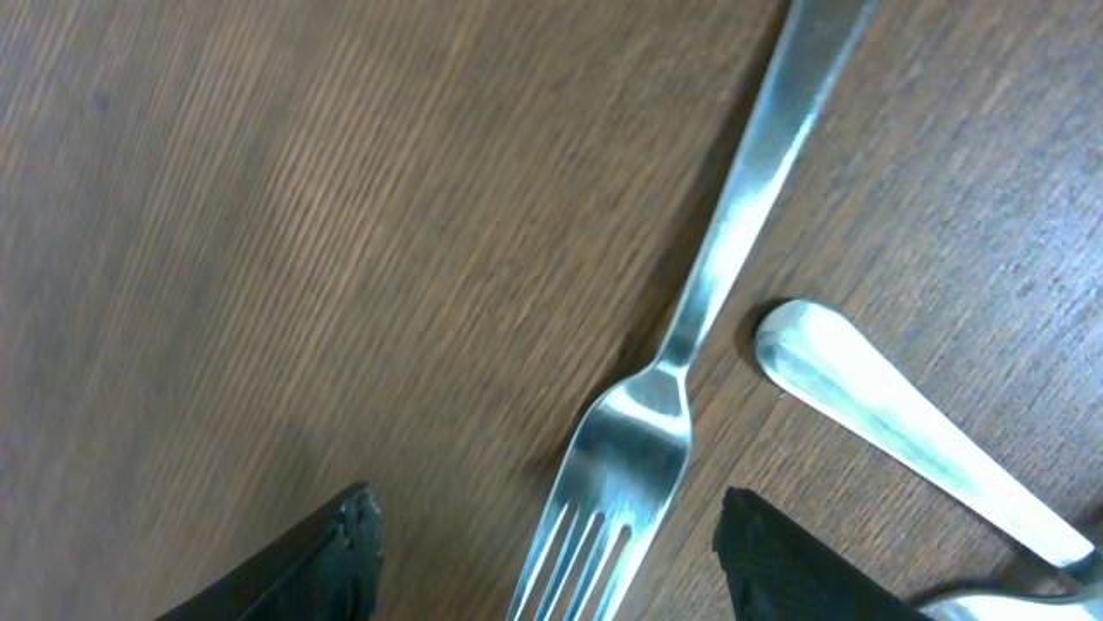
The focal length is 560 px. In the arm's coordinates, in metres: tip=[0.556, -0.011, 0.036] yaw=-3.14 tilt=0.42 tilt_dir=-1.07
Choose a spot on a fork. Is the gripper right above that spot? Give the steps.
Fork: pixel (623, 471)
Where the gripper would land: (580, 446)
Gap right in the picture ~ 0.010 m
Gap up in the picture ~ -0.006 m
Picture right, in the arm's axes = (cos(yaw), sin(yaw)) = (cos(-3.14), sin(-3.14)) = (-1.000, -0.002)
Picture up, in the arm's axes = (-sin(yaw), cos(yaw)) = (0.002, -1.000)
Move = gap right * picture right + gap up * picture up = 0.010 * (-1.000, -0.002) + (-0.006) * (0.002, -1.000) = (-0.010, 0.006) m
New position = tip + move = (0.556, -0.011) + (-0.010, 0.006) = (0.546, -0.005) m
Distance to move = sqrt((-0.010)**2 + 0.006**2) = 0.012 m
Lined up (within 0.02 m)? 0.012 < 0.02, so yes
